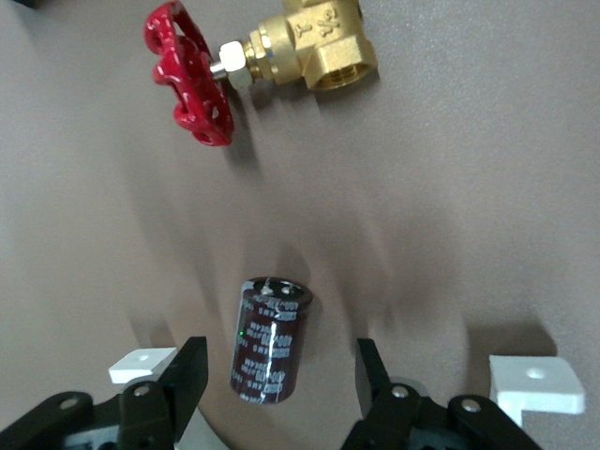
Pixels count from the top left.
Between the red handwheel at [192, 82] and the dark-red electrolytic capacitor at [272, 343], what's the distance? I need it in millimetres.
Somewhere around 101 mm.
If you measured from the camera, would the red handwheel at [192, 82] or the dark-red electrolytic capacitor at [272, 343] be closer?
It looks like the red handwheel is nearer.
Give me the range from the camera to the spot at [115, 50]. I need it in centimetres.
Its depth is about 17.5 cm.
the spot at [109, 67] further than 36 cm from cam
no
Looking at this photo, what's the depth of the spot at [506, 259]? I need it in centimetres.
About 13.7 cm from the camera.
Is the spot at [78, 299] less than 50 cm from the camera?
yes
